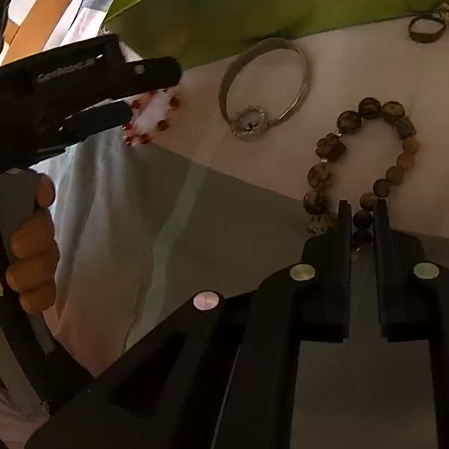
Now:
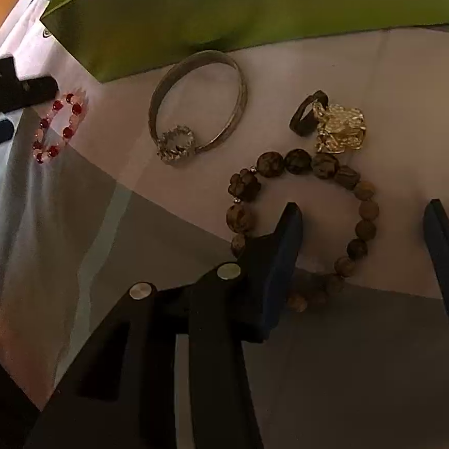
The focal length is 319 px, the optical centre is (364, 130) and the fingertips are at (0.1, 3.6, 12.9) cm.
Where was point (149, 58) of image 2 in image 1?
[214, 51]
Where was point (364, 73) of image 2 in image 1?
[413, 50]
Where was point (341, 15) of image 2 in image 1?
[390, 1]
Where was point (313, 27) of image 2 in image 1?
[366, 14]
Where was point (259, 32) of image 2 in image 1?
[318, 20]
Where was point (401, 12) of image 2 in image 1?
out of view
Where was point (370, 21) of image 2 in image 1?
[415, 6]
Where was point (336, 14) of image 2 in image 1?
[385, 1]
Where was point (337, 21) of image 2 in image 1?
[386, 7]
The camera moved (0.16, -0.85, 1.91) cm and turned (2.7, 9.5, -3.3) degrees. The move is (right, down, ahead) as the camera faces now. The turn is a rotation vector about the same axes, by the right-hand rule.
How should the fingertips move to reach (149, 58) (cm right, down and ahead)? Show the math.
Match in image 1: (214, 51)
Lens distortion: too large to triangulate
Depth ≈ 15.4 cm
Right of the camera ≈ -12.7 cm
Down from the camera ≈ -4.3 cm
Offset = (right, down, depth) - fingertips = (-12.7, -4.3, 15.4) - (0.1, 3.6, 12.9) = (-12.8, -7.9, 2.5) cm
Would the fingertips close on that exact spot? no
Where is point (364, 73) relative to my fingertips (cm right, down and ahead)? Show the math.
Match in image 1: (413, 50)
Lens distortion: small
Without the rotation = (413, 50) rotated by (-2.7, -9.5, 3.3) degrees = (363, 68)
Shift in y = 68 - 73 = -5 px, too small to triangulate
Depth ≈ 15.2 cm
Right of the camera = (x - centre x) · depth / focal length = (364 - 364) · 15.2 / 319 = 0.0 cm
Down from the camera = (y - centre y) · depth / focal length = (73 - 130) · 15.2 / 319 = -2.7 cm
Offset = (right, down, depth) - fingertips = (0.0, -2.7, 15.2) - (0.1, 3.6, 12.9) = (-0.1, -6.3, 2.3) cm
Would the fingertips close on that exact spot? no
